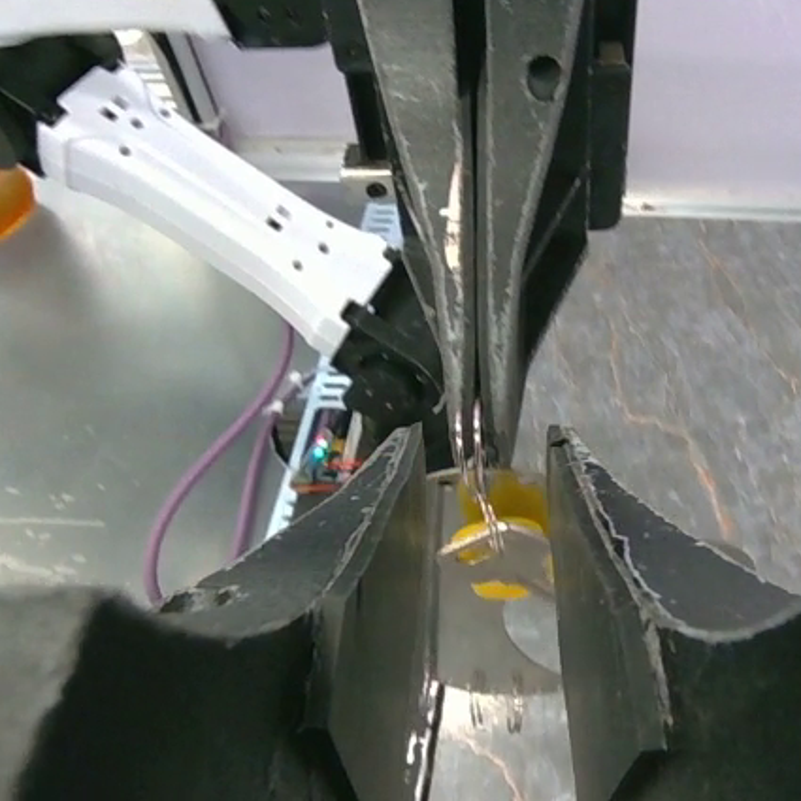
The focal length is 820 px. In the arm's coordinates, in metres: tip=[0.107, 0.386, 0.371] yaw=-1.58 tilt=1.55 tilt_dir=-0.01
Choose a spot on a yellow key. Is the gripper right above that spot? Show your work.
Yellow key: at (513, 504)
Where the gripper would land: (492, 524)
Error right in the image ≈ 0.004 m
Error up in the image ≈ 0.005 m
Image right, in the arm's axes = (cos(yaw), sin(yaw)) = (cos(-1.58), sin(-1.58)) = (-0.009, -1.000)
Image up, in the arm's axes = (-sin(yaw), cos(yaw)) = (1.000, -0.009)
Move = error right × image right + error up × image up = 0.004 × (-0.009, -1.000) + 0.005 × (1.000, -0.009) = (0.005, -0.004) m
Goal = tip + move = (0.107, 0.386) + (0.005, -0.004) = (0.112, 0.382) m
Distance to move = √(0.005² + (-0.004)²) = 0.006 m
Lined up (within 0.02 m)? 0.006 < 0.02, so yes
